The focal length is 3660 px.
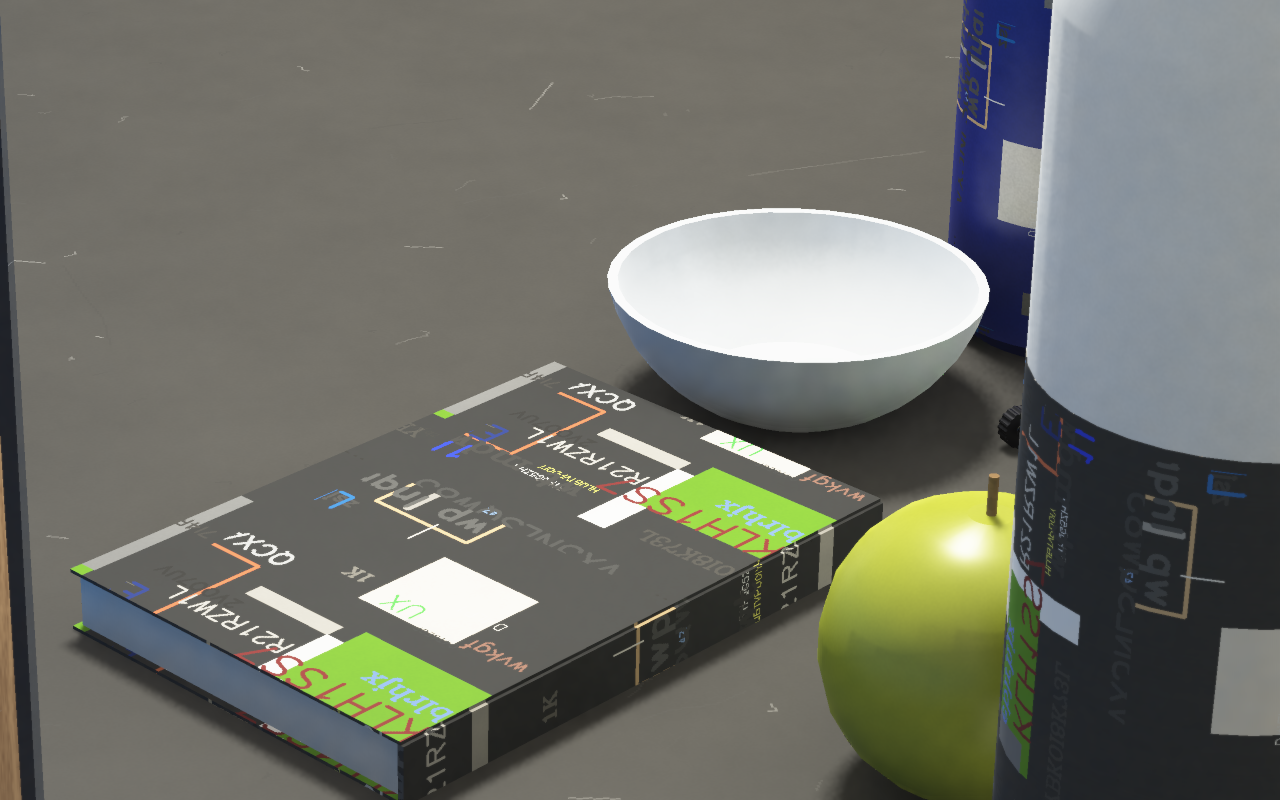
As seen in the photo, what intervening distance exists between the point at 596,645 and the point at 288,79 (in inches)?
17.83

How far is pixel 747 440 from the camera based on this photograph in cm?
106.0

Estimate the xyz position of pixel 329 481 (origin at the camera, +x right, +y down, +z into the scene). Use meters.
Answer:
(-0.084, 0.022, 0.991)

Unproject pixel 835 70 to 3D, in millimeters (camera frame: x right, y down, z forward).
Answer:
(71, -120, 1337)

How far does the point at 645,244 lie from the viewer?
1.097 metres

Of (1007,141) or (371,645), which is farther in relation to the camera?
(1007,141)

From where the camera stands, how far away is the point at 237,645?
90.9 cm

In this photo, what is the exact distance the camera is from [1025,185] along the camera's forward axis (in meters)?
1.087

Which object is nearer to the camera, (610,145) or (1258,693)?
(1258,693)

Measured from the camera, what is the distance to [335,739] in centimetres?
89.0

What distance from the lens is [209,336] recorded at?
3.661 ft

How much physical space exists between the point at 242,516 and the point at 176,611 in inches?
2.11

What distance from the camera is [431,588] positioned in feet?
3.077

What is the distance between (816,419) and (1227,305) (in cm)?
35.7

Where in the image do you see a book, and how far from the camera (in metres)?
(473, 576), 0.944 metres

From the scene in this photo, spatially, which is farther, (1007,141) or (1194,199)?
(1007,141)

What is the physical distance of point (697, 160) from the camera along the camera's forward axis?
125.5 centimetres

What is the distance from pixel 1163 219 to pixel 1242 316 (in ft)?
0.078
